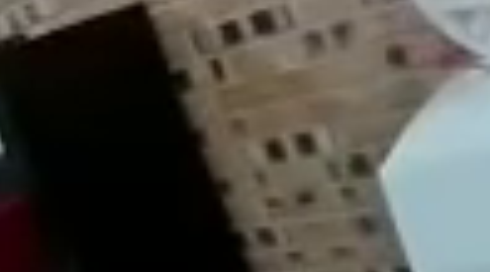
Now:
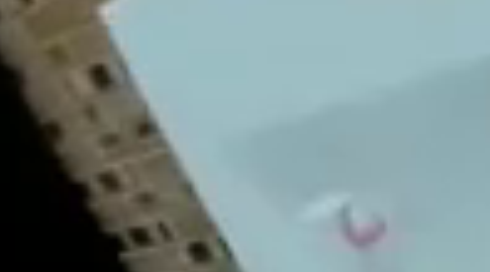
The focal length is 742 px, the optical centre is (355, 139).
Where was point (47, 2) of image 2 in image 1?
[237, 82]
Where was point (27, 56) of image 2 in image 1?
[211, 123]
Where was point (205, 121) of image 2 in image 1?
[442, 254]
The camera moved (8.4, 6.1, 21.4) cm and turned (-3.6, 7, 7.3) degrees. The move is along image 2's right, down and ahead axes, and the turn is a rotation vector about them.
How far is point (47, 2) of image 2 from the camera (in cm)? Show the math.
Same point in image 1: (237, 82)
Lens distortion: too large to triangulate
Estimated depth ≈ 110.5 cm
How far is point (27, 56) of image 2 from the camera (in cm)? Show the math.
Same point in image 1: (211, 123)
Lens distortion: too large to triangulate
Estimated depth ≈ 116.5 cm
